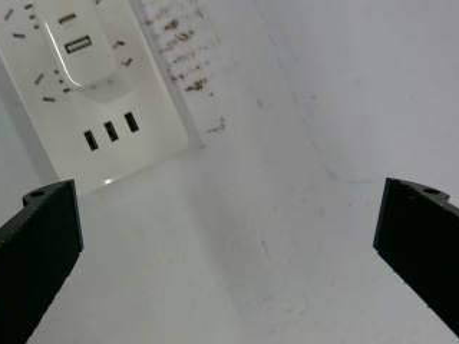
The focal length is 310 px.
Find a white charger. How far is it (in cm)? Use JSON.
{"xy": [68, 17], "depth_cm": 18.8}
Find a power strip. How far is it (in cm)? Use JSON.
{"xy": [108, 125], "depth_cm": 19.3}
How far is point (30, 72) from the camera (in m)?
0.190
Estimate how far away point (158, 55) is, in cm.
21.8
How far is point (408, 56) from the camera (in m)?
0.222
